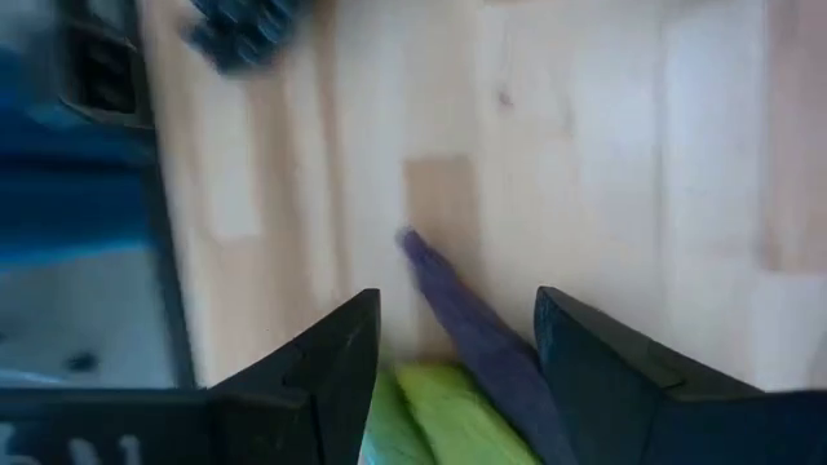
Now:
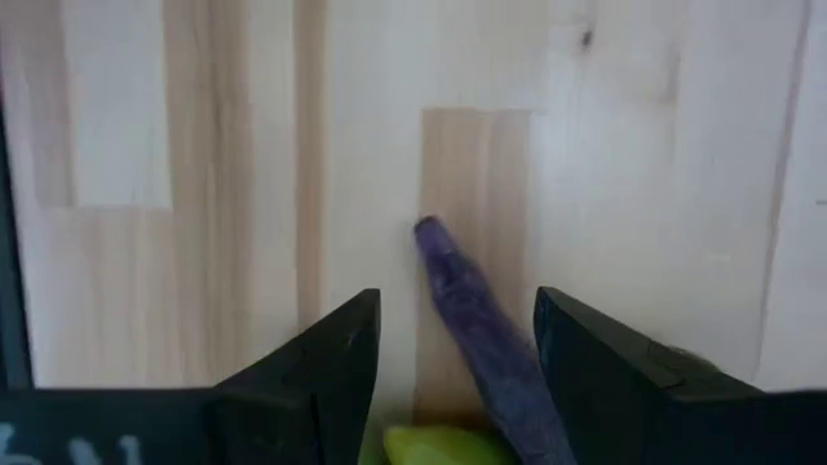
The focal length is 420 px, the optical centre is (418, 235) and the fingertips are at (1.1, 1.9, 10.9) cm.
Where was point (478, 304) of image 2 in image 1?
[451, 287]
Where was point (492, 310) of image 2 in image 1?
[463, 291]
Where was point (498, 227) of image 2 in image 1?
[459, 233]
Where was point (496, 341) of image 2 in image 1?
[466, 312]
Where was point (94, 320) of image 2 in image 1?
[227, 308]
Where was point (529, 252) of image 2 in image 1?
[483, 249]
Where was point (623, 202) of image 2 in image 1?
[545, 209]
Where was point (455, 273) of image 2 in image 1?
[432, 267]
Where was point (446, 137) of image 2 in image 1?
[418, 176]
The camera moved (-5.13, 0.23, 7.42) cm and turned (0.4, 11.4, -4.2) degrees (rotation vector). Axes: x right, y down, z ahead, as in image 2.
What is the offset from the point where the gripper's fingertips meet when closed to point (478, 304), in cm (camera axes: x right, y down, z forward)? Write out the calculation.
In image 1: (451, 287)
Lens distortion: small
Corrected for the turn = (451, 287) rotated by (-0.4, -11.4, 4.2) degrees = (363, 289)
Shift in x = 363 - 478 = -115 px
Pixels from centre = 363 - 418 = -55 px
Depth = (focal length · move right - pixels from centre · move ahead) / shift = (420 · (-5.13) - (-55) · 7.42) / (-115) = (-2154.6 - (-408.1)) / (-115) = -1746.5 / (-115) = 15.2 cm
Right of the camera = (x - centre x) · depth / focal length = (478 - 418) · 15.2 / 420 = 2.2 cm
Down from the camera = (y - centre y) · depth / focal length = (304 - 235) · 15.2 / 420 = 2.5 cm
Offset = (right, down, depth) - fingertips = (2.2, 2.5, 15.2) - (1.1, 1.9, 10.9) = (1.1, 0.6, 4.3) cm
Would the fingertips close on that exact spot? no
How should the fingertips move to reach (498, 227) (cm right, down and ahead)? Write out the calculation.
In image 1: (459, 233)
Lens distortion: small
Corrected for the turn = (459, 233) rotated by (-0.4, -11.4, 4.2) degrees = (375, 236)
Shift in x = 375 - 498 = -123 px
Pixels from centre = 375 - 418 = -43 px
Depth = (focal length · move right - pixels from centre · move ahead) / shift = (420 · (-5.13) - (-43) · 7.42) / (-123) = (-2154.6 - (-319.06)) / (-123) = -1835.54 / (-123) = 14.9 cm
Right of the camera = (x - centre x) · depth / focal length = (498 - 418) · 14.9 / 420 = 2.8 cm
Down from the camera = (y - centre y) · depth / focal length = (227 - 235) · 14.9 / 420 = -0.3 cm
Offset = (right, down, depth) - fingertips = (2.8, -0.3, 14.9) - (1.1, 1.9, 10.9) = (1.7, -2.2, 4.0) cm
Would the fingertips close on that exact spot? no
